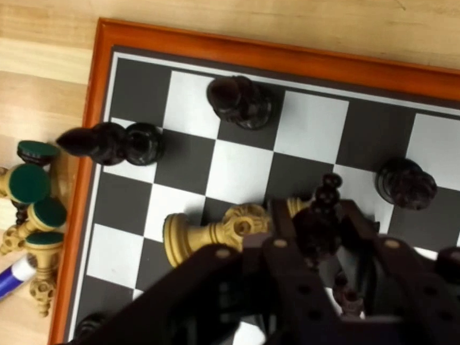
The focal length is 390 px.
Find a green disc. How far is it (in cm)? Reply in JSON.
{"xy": [29, 179], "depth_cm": 28.2}
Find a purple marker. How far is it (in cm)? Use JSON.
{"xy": [20, 272], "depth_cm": 30.4}
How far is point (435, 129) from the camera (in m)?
0.230
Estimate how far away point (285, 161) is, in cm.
25.2
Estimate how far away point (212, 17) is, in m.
0.274
